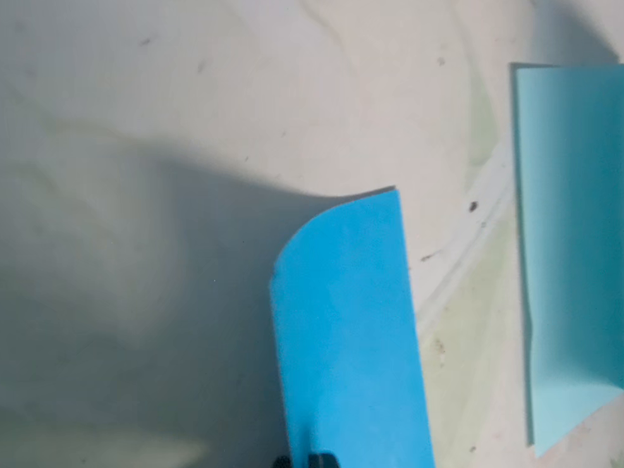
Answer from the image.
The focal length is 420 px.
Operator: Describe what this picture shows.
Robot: A bright blue piece of what looks like paper with a curved corner and a paler turquoise piece lie on a whitish, marbled surface with dark specks.
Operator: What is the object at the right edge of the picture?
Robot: A pale turquoise piece of paper
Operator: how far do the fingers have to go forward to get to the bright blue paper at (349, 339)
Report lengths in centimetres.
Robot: 1.5 centimetres
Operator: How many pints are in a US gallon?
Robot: 8 pints
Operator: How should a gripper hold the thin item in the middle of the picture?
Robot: Lightly by an edge, without creasing it
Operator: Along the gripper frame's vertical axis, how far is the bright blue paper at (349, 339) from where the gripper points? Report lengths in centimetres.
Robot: up 2.0 centimetres
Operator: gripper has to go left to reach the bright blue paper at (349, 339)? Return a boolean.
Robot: false
